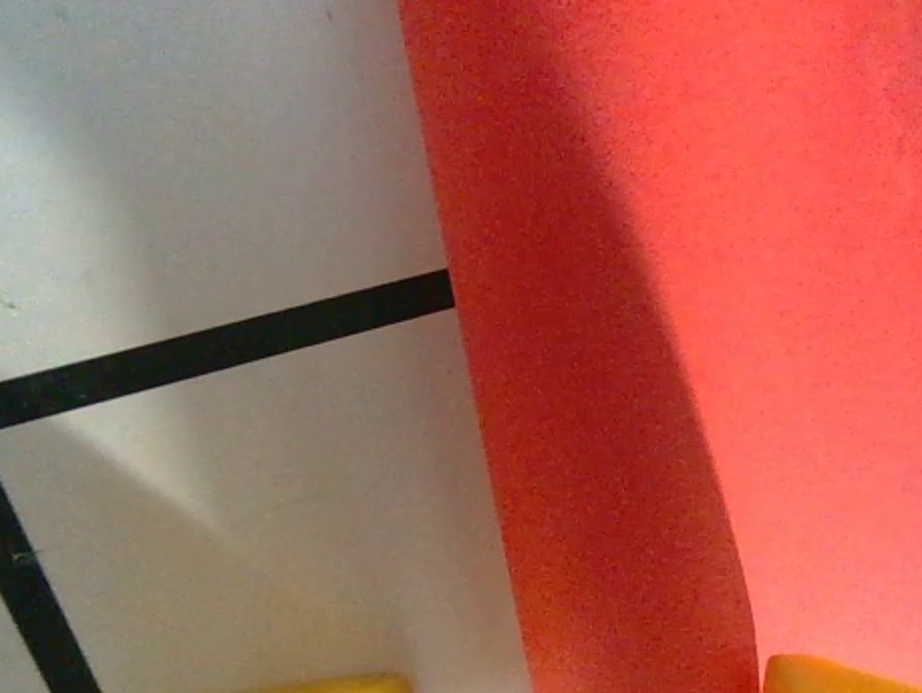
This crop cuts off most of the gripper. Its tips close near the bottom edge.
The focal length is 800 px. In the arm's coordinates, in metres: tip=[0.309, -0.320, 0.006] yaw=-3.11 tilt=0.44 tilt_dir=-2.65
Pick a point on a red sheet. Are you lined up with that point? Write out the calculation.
Red sheet: pixel (763, 162)
Going straight down, the gripper lands at: (574, 689)
Gap right in the image ≈ 0.022 m
Gap up in the image ≈ 0.060 m
Image right, in the arm's axes = (cos(yaw), sin(yaw)) = (cos(-3.11), sin(-3.11)) = (-1.000, -0.032)
Image up, in the arm's axes = (-sin(yaw), cos(yaw)) = (0.032, -1.000)
Move = gap right × image right + gap up × image up = 0.022 × (-1.000, -0.032) + 0.060 × (0.032, -1.000) = (-0.020, -0.061) m
Goal = tip + move = (0.309, -0.320) + (-0.020, -0.061) = (0.289, -0.381) m
Length of the move = √((-0.020)² + (-0.061)²) = 0.064 m
Lined up (within 0.02 m)? 0.064 ≥ 0.02, so no
